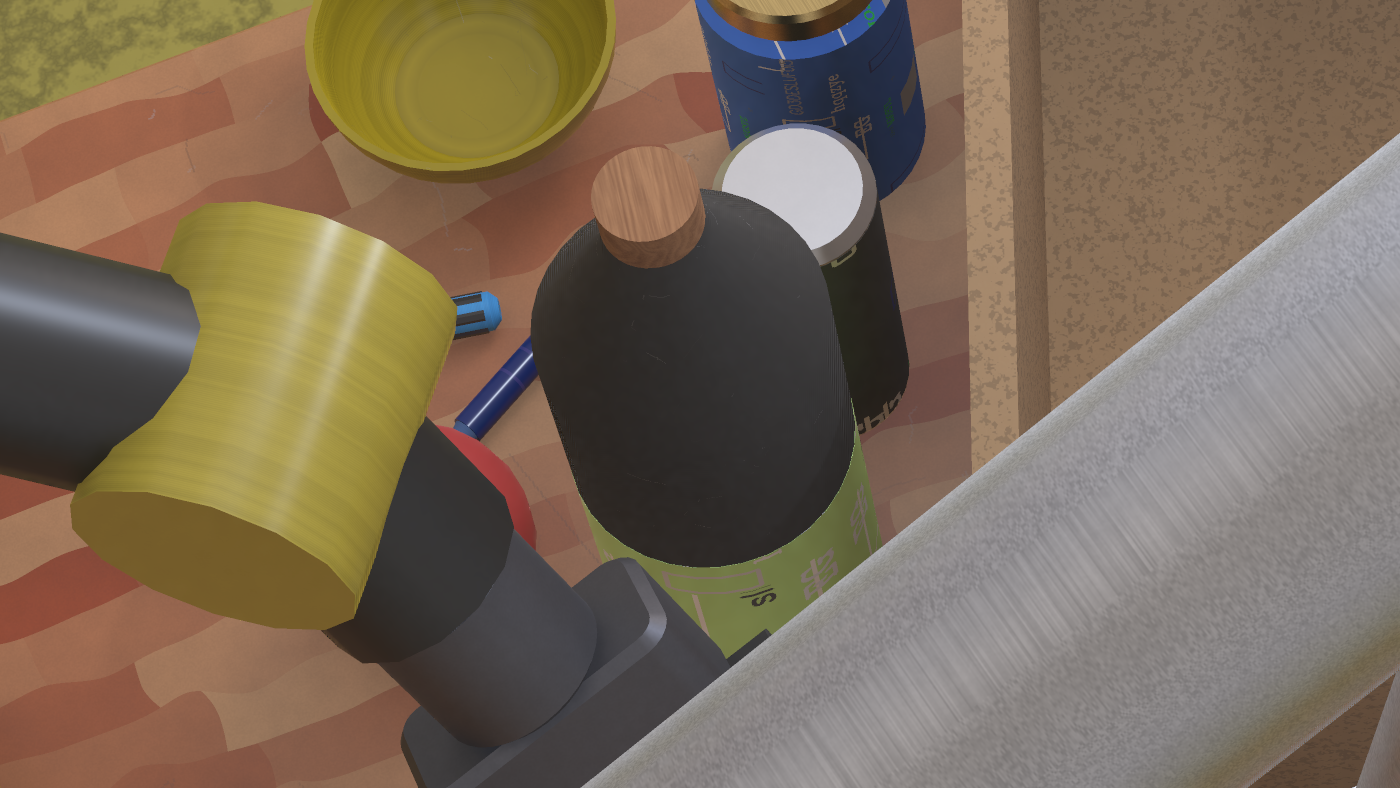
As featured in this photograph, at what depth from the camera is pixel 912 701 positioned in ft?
3.048

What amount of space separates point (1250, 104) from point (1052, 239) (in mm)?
85

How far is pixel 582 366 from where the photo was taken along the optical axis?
1397mm

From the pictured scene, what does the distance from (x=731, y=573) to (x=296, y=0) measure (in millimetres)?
1234

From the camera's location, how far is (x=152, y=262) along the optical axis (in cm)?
171.9

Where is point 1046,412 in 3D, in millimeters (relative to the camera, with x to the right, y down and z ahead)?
(114, 6, 1610)

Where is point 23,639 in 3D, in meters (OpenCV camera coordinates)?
(-0.230, 0.083, 1.661)

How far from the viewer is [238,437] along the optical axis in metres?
1.228

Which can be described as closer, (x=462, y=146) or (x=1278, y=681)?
(x=1278, y=681)

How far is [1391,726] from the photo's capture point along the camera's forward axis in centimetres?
118.3

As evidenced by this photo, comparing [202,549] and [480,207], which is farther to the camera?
[480,207]

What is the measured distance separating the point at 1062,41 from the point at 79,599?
1.286ft

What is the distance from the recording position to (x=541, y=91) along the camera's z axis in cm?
172.6

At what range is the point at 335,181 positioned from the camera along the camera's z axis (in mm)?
1725

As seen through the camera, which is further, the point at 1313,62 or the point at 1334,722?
the point at 1313,62

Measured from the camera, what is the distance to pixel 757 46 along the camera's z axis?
1592mm

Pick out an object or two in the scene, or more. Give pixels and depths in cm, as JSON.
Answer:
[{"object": "bottle", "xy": [704, 398], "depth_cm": 139.0}]

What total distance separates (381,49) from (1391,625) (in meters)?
0.862
